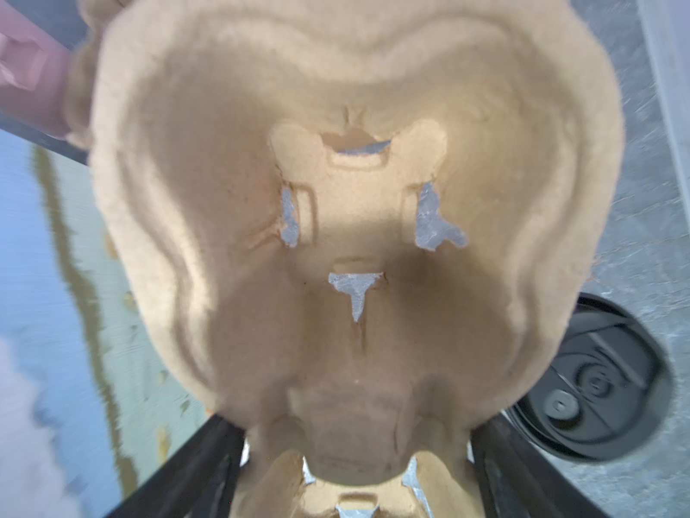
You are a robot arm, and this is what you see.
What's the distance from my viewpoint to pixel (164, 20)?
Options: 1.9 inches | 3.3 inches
1.9 inches
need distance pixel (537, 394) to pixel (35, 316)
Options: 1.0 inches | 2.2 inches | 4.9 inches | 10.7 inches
10.7 inches
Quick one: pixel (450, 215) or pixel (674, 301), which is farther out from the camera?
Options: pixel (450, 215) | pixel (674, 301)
pixel (674, 301)
